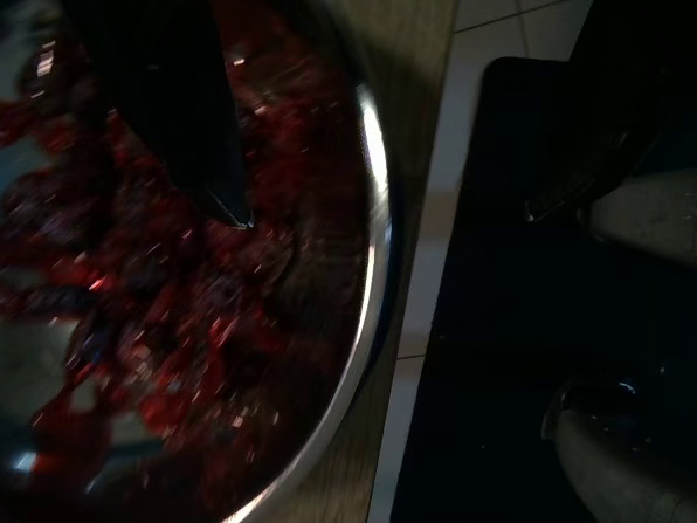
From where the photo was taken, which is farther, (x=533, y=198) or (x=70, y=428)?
(x=70, y=428)

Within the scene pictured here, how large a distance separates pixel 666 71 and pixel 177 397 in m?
0.166

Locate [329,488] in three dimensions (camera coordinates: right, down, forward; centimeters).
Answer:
(-0.7, 8.5, 17.8)

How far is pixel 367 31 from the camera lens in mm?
194

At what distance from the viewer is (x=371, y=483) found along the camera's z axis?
7.21 inches

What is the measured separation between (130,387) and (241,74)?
122mm

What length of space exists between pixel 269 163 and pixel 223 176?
0.274 feet

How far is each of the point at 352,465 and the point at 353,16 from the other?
7.01 inches

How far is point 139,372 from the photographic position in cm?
17.6

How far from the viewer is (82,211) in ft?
0.584

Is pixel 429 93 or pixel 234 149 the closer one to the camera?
pixel 234 149

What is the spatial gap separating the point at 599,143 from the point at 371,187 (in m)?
0.047

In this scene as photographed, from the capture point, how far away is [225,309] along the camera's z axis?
169 mm

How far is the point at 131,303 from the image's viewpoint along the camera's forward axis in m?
0.176

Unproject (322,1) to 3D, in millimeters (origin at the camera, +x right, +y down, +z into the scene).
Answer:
(-6, -59, 106)

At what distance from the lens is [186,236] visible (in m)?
0.173

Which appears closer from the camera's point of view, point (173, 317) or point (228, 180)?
point (228, 180)

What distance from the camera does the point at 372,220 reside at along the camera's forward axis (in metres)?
0.106

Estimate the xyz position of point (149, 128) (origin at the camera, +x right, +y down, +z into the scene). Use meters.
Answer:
(-0.030, -0.020, 0.071)

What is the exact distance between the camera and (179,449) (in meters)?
0.168

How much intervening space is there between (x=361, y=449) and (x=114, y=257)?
11.9 cm
